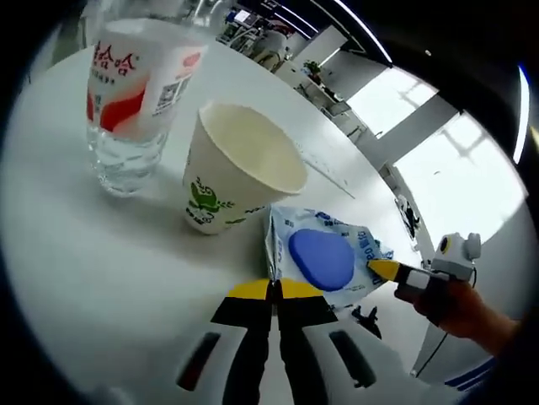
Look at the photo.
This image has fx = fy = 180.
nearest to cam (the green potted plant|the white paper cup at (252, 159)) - The white paper cup.
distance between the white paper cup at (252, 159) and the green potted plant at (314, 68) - 3.605m.
